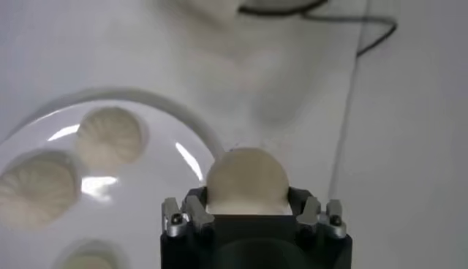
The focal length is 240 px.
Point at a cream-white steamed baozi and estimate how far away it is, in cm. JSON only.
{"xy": [110, 141], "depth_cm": 33.3}
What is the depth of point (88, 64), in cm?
33.8
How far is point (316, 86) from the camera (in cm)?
43.6
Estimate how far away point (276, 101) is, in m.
0.41
